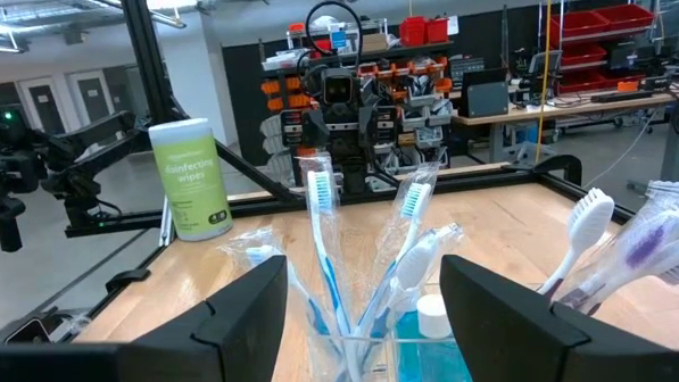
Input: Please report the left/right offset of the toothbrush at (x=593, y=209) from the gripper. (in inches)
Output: right by 4.7in
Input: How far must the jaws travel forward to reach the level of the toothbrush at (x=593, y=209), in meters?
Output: 0.070m
